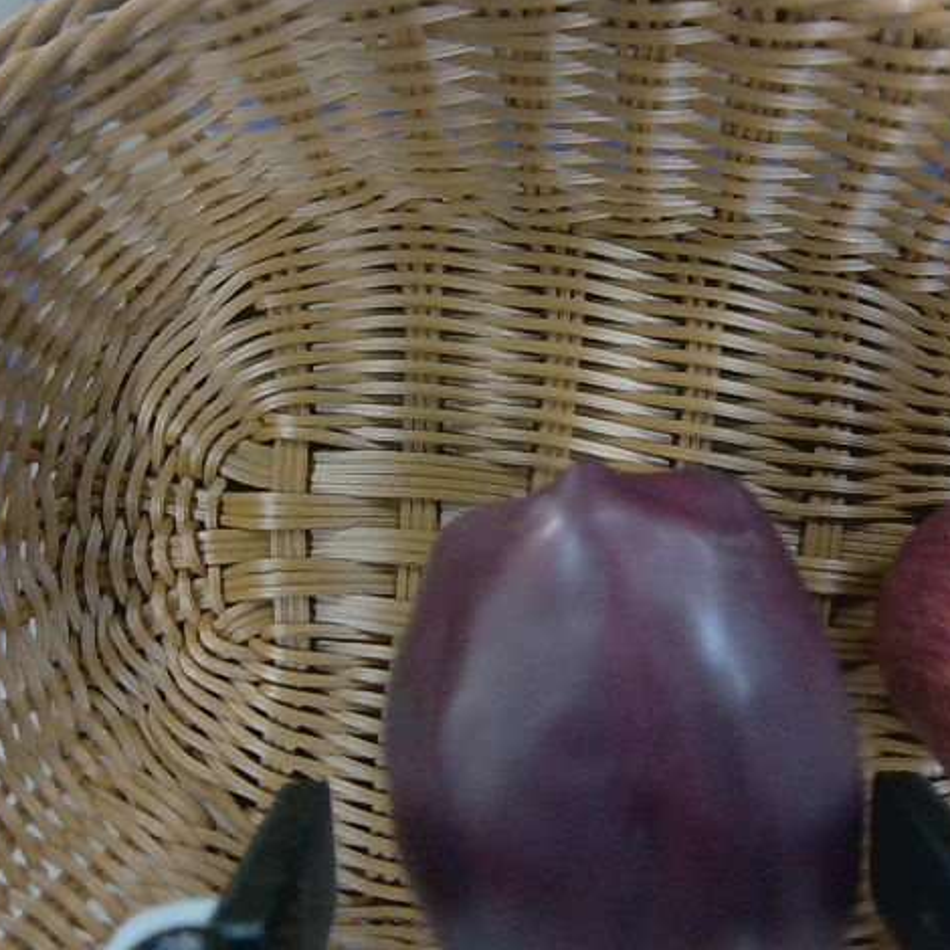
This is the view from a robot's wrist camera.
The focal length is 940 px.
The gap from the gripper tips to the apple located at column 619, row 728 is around 2.9 centimetres.
